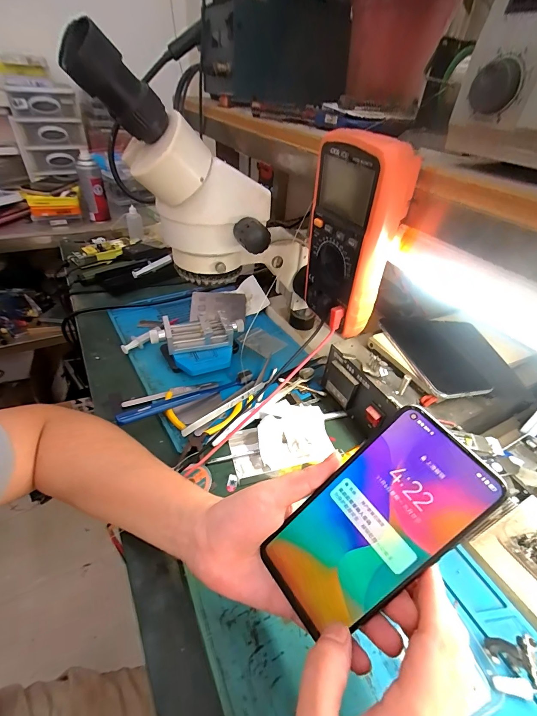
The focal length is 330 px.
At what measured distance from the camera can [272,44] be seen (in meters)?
0.57

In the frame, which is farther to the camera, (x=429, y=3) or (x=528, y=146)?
(x=429, y=3)

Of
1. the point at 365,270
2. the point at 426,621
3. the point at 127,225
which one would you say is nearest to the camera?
the point at 426,621

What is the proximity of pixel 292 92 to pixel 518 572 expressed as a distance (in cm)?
86.9

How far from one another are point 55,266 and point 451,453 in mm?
1297

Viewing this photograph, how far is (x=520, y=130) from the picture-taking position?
219 mm

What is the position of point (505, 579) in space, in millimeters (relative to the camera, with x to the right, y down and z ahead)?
(225, 211, 310)

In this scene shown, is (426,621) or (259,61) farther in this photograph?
(259,61)

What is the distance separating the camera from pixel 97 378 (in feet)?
1.53

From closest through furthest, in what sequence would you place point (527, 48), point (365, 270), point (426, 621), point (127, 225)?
1. point (426, 621)
2. point (527, 48)
3. point (365, 270)
4. point (127, 225)

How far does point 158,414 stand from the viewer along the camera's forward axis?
41.2 cm

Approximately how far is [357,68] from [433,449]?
23.05 inches

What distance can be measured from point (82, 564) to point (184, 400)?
85.7 centimetres

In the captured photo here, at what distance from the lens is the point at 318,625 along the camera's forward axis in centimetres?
21.0

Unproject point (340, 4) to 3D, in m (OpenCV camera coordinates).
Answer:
(0.127, -0.623, 0.576)

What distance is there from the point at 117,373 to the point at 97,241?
45.8 centimetres

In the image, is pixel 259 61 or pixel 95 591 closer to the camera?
pixel 259 61

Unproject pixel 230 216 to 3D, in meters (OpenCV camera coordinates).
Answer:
(-0.041, -0.153, 0.353)

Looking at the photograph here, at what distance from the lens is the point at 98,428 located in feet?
1.09

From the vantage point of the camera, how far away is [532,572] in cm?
31.7

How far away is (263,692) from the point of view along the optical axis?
0.24 m

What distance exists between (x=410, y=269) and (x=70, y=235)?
2.621 feet

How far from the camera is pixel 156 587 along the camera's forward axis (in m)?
0.28
